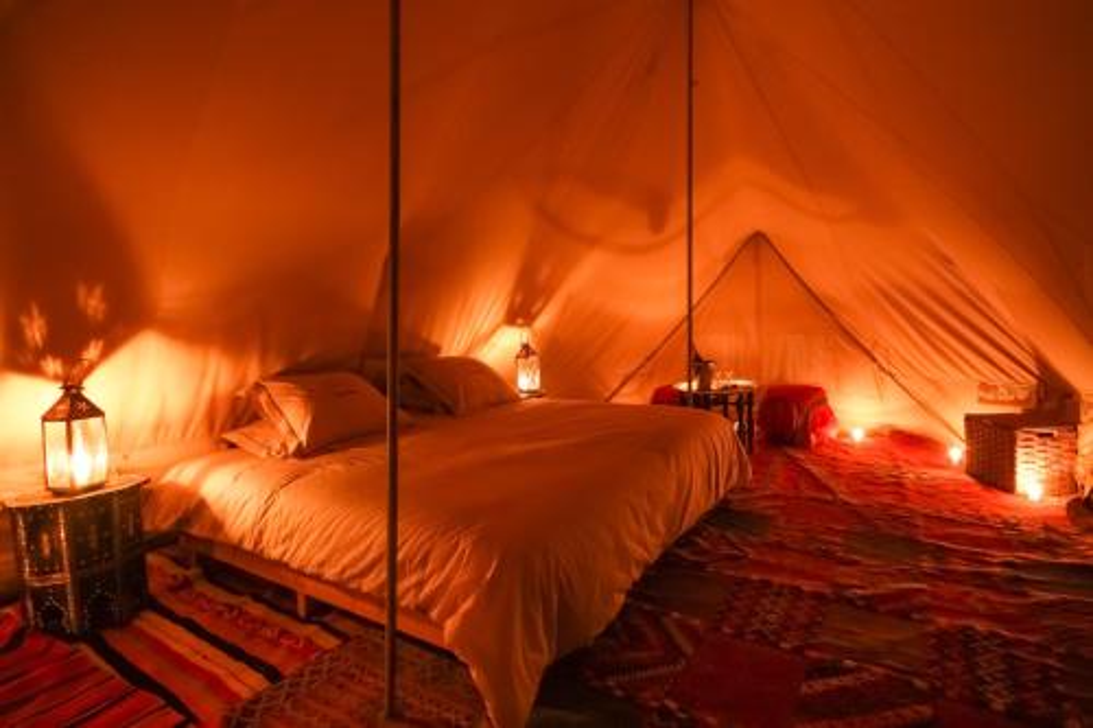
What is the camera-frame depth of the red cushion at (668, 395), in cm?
522.7
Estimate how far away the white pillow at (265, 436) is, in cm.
256.2
